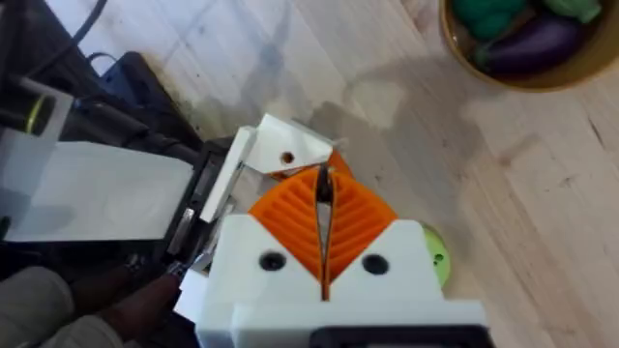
What's the depth to the point at (192,125)?
=> ~459 mm
What's the depth to the point at (185,283)?
=> ~277 mm
What's the depth to the point at (547,196)?
=> ~374 mm
What's the depth to the point at (172,238)?
=> ~257 mm
